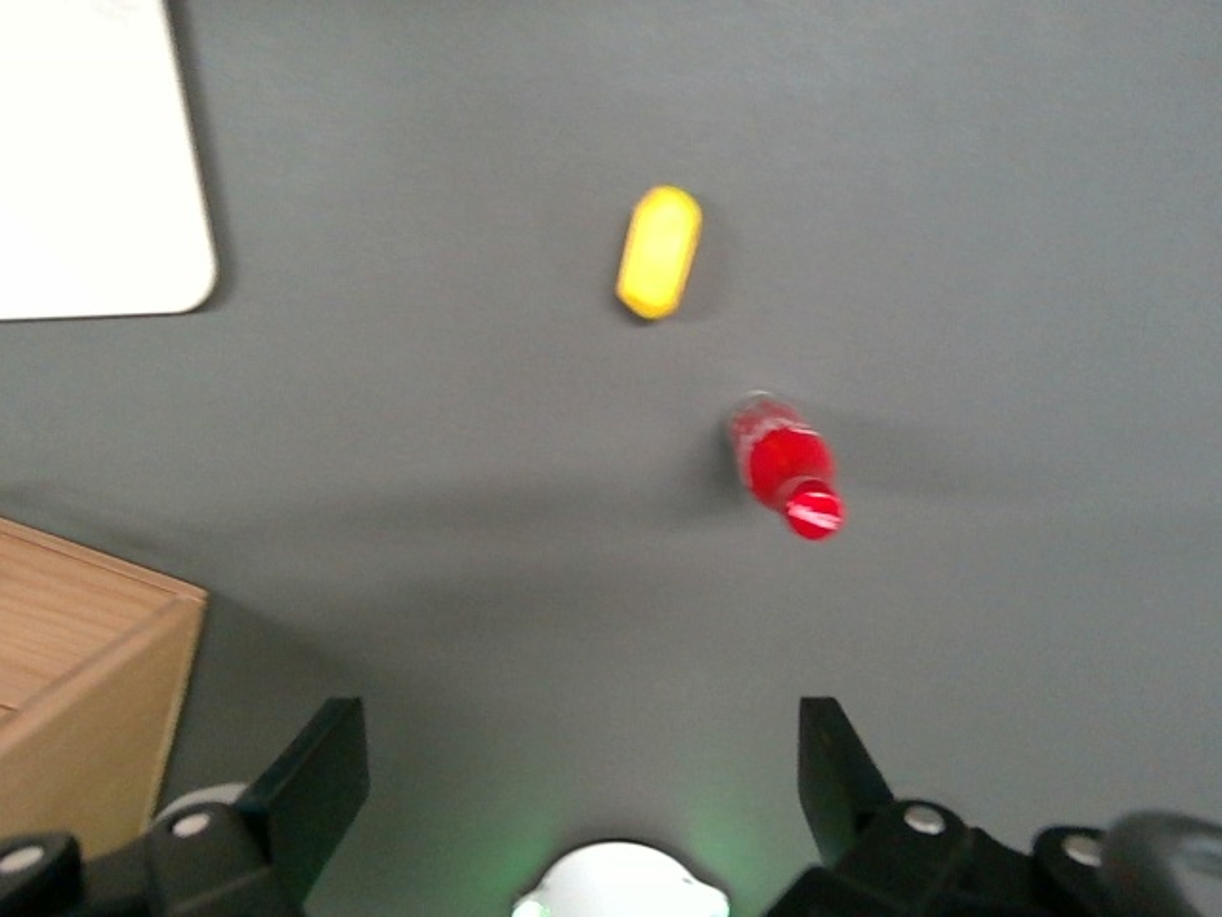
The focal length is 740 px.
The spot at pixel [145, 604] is 4.1 cm above the table.
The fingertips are 38.8 cm off the table.
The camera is 52.0 cm above the table.
